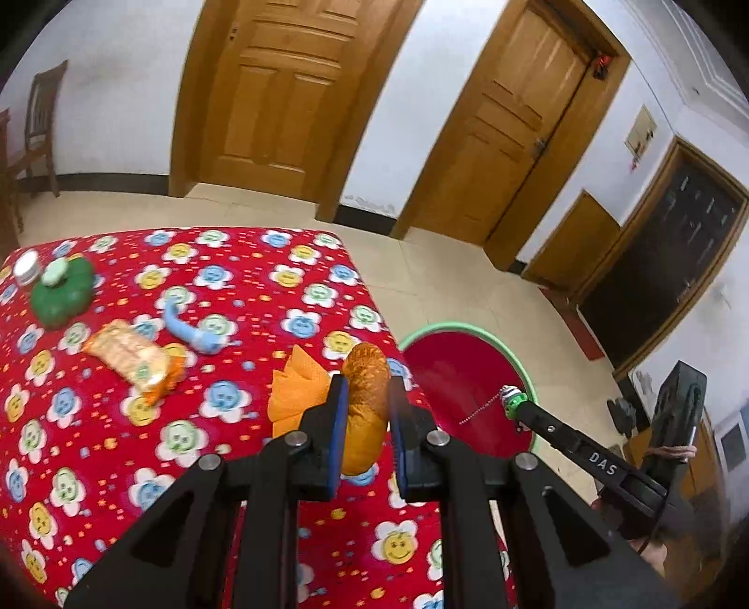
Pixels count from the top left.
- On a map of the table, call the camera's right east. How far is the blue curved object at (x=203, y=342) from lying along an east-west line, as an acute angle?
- 21 deg
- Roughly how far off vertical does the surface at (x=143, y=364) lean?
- 87 deg
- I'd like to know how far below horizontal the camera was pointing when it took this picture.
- 40 deg
